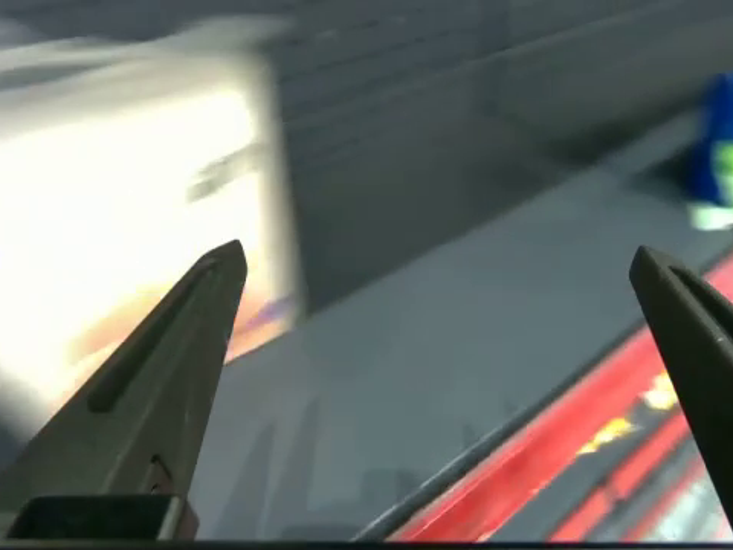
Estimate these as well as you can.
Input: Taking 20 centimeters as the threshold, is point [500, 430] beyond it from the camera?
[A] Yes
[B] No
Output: A
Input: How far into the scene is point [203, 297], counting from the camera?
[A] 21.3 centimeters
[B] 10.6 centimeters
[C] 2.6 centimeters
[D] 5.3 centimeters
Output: B
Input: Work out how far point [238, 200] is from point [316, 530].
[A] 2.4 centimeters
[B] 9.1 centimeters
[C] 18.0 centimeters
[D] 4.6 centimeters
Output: C
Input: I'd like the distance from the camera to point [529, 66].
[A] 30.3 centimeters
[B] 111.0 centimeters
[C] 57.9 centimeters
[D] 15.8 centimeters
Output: C
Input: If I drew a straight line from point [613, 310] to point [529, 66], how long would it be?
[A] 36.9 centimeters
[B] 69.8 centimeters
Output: A
